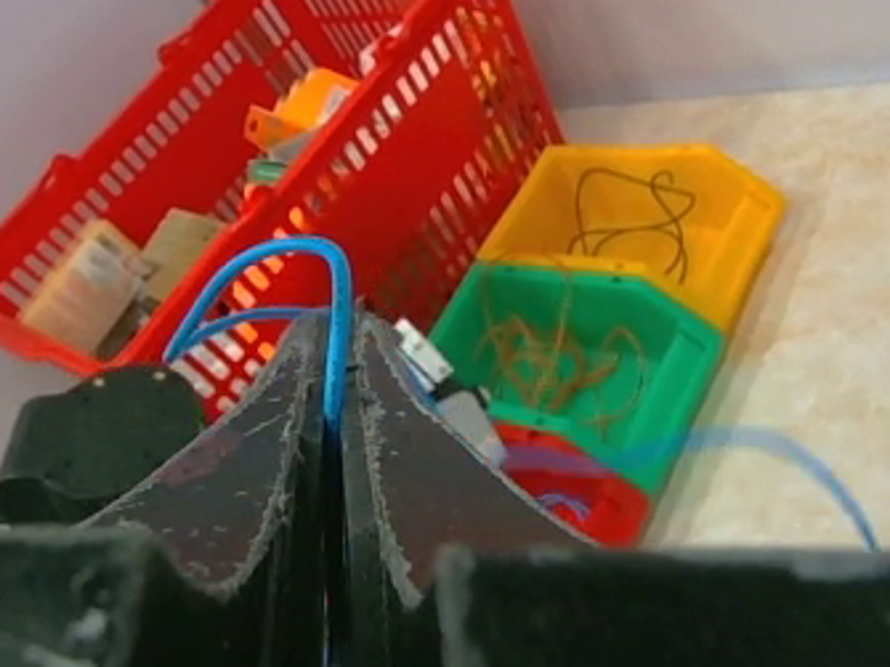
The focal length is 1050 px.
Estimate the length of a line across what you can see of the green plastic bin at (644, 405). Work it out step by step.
True span ~ 18.6 cm
Edges: (452, 300), (700, 402)
Span in pixels = sqrt((700 - 452)**2 + (402 - 300)**2) = 268 px
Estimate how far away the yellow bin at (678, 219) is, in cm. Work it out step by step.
True span ~ 18.5 cm
Edges: (526, 181), (765, 254)
Span in pixels = sqrt((765 - 526)**2 + (254 - 181)**2) = 250 px
Depth = focal length * true span / span in pixels = 1050 * 18.5 / 250 = 77.7 cm
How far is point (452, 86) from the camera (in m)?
0.775
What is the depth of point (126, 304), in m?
0.899
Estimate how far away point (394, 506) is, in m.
0.081
